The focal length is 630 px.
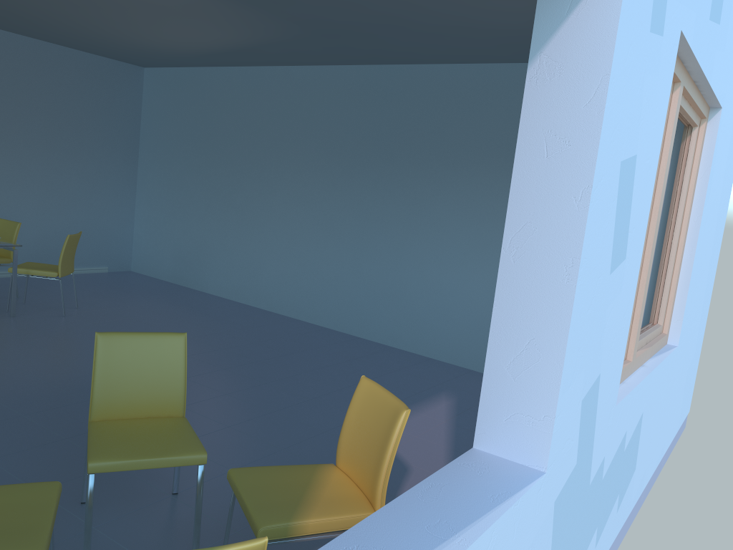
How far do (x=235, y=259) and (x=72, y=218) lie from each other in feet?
6.72

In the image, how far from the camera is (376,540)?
46.7 inches

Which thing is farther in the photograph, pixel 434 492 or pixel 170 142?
pixel 170 142

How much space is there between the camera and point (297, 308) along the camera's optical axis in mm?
6333

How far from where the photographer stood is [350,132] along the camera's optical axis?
5.96 metres

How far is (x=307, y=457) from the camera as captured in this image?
125 inches

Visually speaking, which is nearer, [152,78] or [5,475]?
[5,475]

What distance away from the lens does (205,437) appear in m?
3.28

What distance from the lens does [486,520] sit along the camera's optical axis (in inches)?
51.6

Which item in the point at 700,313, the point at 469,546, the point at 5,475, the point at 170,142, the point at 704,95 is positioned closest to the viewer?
the point at 469,546

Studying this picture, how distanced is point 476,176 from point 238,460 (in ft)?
10.4

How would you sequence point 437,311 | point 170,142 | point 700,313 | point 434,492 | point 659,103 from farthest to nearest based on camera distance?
point 170,142, point 437,311, point 700,313, point 659,103, point 434,492

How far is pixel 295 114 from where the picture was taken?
6345 mm

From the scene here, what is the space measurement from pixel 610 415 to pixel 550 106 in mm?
1144

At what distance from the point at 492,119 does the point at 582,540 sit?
377 cm

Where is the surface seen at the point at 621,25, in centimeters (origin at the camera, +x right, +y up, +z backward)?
(59, 57, -146)

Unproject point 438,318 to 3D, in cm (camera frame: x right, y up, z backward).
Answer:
(61, -37, -536)

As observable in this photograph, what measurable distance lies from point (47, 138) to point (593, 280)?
22.2 feet

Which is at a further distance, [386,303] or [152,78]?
[152,78]

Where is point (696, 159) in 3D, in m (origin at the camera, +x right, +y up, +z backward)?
(1.71, 0.60, -3.29)

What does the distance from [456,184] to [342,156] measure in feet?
4.05

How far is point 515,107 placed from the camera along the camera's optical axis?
5.11m

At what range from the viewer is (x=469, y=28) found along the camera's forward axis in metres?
4.26
